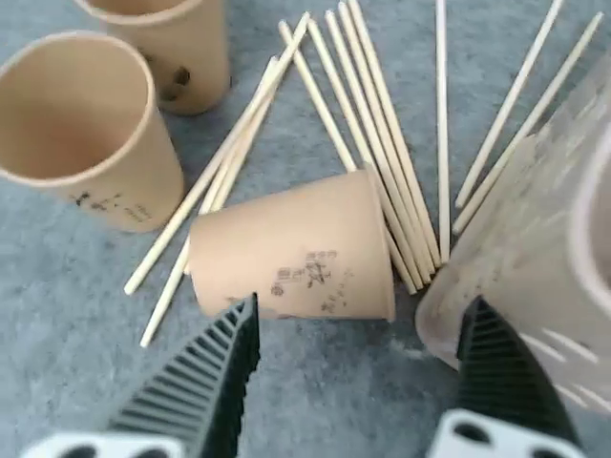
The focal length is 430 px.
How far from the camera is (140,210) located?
216 mm

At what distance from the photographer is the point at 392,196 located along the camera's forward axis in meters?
0.242

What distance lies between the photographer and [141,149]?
18.5cm

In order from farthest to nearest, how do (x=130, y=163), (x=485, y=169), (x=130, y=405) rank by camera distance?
(x=485, y=169), (x=130, y=163), (x=130, y=405)

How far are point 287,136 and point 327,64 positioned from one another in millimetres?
54

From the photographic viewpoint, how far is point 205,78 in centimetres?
25.0

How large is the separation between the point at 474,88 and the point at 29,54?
0.235 m

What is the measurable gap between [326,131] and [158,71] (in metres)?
0.098

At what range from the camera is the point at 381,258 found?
0.165 meters

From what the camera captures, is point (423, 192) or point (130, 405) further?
point (423, 192)

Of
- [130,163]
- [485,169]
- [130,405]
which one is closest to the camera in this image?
[130,405]

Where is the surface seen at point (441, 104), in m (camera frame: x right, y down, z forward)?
(0.086, -0.070, 0.256)

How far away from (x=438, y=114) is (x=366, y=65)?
0.054m

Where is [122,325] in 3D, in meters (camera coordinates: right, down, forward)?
(-0.088, 0.052, 0.223)

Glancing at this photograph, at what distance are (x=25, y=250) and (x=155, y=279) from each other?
0.076 metres

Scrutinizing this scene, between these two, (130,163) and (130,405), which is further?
(130,163)

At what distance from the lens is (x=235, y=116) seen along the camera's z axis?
26.4 cm

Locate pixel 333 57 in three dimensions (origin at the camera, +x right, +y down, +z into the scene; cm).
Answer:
(2.5, -10.5, 27.6)

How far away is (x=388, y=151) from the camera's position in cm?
24.9

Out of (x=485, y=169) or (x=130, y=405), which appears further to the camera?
(x=485, y=169)

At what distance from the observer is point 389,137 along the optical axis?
25.2 cm

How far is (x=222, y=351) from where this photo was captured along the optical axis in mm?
98

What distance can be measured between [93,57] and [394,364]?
0.204m
